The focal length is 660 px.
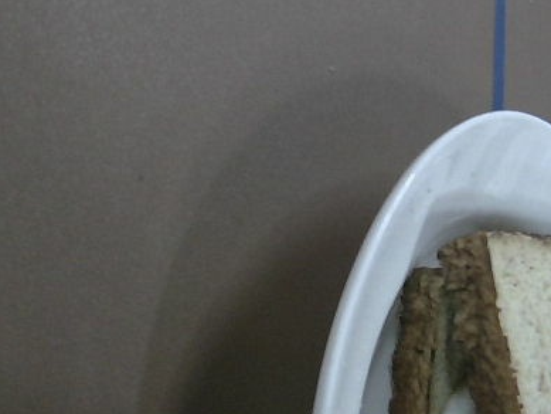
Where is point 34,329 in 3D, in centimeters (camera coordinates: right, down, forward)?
(-4.6, 2.4, 13.1)

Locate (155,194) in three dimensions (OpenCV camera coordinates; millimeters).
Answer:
(-27, -3, 154)

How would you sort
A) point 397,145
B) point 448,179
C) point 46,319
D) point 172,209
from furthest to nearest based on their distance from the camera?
point 397,145 → point 448,179 → point 172,209 → point 46,319

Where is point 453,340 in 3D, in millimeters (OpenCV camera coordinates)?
(49, 37, 177)

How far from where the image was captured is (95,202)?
14.3 centimetres

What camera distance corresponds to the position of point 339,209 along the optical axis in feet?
0.649

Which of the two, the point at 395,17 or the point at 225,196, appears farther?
the point at 395,17

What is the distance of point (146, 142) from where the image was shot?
0.506 ft

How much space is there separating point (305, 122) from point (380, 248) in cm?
5.4

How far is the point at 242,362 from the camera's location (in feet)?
0.541

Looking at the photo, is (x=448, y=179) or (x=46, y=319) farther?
(x=448, y=179)

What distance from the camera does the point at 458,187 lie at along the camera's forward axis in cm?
19.4

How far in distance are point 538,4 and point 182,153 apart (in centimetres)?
23.9

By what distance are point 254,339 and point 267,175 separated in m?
0.044

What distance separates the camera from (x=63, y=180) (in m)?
0.139

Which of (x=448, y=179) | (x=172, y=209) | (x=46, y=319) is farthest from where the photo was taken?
(x=448, y=179)

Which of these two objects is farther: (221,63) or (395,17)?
(395,17)

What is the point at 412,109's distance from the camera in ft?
0.764

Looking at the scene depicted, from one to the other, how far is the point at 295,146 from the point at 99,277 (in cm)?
7.0

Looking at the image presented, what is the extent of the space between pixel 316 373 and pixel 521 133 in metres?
0.102

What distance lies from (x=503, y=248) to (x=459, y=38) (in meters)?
0.114

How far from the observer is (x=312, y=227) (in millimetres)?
189

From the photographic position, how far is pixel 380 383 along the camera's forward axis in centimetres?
18.8
